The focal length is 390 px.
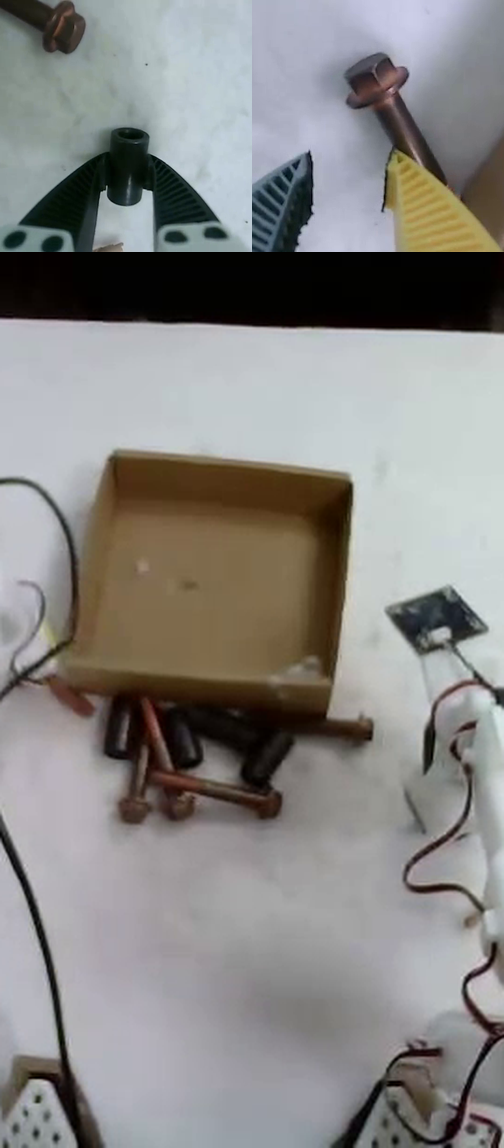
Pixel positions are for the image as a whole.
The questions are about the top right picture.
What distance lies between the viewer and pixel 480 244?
0.093 metres

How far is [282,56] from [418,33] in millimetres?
52

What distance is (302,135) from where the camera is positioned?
0.154m

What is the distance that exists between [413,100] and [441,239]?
0.232 ft

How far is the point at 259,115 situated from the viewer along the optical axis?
149 millimetres

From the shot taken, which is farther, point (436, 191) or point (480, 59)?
point (480, 59)

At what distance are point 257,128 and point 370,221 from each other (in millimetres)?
61

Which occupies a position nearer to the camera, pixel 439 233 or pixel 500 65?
pixel 439 233

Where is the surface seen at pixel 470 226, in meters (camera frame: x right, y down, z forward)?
(0.022, 0.023, 0.099)

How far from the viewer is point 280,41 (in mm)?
142

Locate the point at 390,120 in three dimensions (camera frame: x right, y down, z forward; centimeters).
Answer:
(0.5, -0.2, 14.7)

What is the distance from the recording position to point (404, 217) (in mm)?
104

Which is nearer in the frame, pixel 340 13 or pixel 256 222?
pixel 256 222

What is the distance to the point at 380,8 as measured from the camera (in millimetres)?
144

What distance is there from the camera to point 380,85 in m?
0.138

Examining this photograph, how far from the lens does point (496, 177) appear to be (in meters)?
0.161

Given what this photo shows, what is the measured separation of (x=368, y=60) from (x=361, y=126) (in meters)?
0.027

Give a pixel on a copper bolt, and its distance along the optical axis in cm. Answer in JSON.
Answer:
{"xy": [379, 79], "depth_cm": 13.7}
